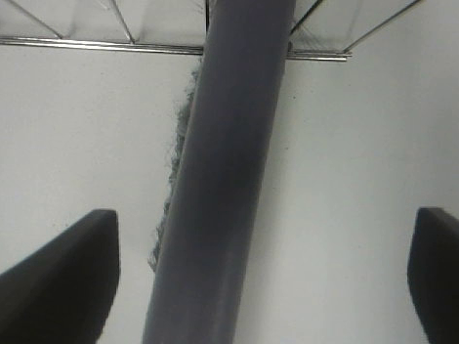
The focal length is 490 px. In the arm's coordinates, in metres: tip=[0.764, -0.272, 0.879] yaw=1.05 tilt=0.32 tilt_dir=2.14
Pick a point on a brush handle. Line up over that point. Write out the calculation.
Brush handle: pixel (204, 245)
Where the gripper would land: (245, 204)
Gap right in the image ≈ -0.013 m
Gap up in the image ≈ -0.012 m
Image right, in the arm's axes = (cos(yaw), sin(yaw)) = (cos(1.05), sin(1.05)) = (0.498, 0.867)
Image up, in the arm's axes = (-sin(yaw), cos(yaw)) = (-0.867, 0.498)
Move = gap right · image right + gap up · image up = -0.013 · (0.498, 0.867) + (-0.012) · (-0.867, 0.498) = (0.004, -0.017) m
Target = tip + move = (0.764, -0.272) + (0.004, -0.017) = (0.768, -0.289) m
Distance to move = √(0.004² + (-0.017)²) = 0.017 m
Lined up already (within 0.02 m)? 0.017 < 0.02, so yes
